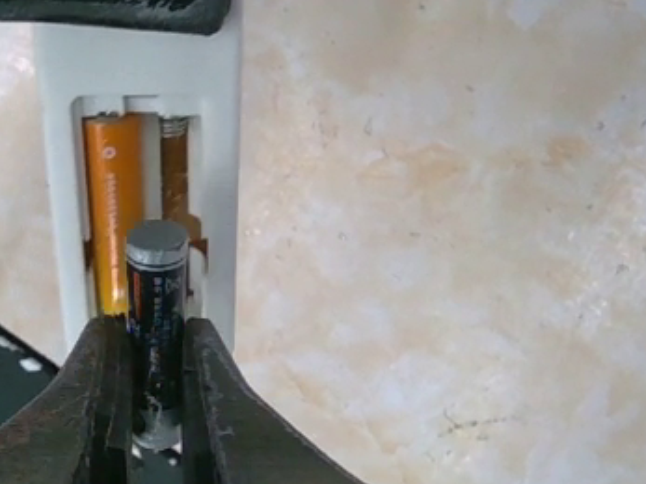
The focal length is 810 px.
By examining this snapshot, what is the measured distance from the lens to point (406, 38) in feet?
1.037

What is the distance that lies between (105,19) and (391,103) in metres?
0.216

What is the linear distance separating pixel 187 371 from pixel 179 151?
0.047 meters

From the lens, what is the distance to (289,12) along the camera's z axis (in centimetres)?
31.9

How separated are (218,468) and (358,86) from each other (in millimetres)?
260

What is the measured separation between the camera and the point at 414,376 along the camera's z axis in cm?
35.4

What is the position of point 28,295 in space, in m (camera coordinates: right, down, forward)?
(-0.142, 0.026, 0.373)

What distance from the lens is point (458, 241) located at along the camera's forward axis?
1.099 feet

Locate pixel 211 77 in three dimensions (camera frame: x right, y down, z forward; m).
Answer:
(-0.019, -0.028, 0.135)

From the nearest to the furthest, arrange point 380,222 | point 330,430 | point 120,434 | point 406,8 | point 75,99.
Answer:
point 120,434 < point 75,99 < point 406,8 < point 380,222 < point 330,430

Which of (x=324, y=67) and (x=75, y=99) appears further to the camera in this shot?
(x=324, y=67)

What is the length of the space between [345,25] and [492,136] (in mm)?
71

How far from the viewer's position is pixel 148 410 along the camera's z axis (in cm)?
13.2

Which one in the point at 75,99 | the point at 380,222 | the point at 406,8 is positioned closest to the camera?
the point at 75,99

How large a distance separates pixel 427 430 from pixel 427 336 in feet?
0.143

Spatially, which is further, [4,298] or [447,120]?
[4,298]

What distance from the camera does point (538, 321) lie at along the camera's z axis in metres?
0.339

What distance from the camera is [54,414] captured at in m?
0.091

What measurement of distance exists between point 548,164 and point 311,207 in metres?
0.092

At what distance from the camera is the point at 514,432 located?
0.354 metres

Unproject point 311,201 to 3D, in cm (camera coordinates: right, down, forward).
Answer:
(-0.6, -1.7, 33.9)

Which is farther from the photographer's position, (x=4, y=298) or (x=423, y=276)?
(x=4, y=298)

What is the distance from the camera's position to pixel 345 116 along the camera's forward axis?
327 millimetres
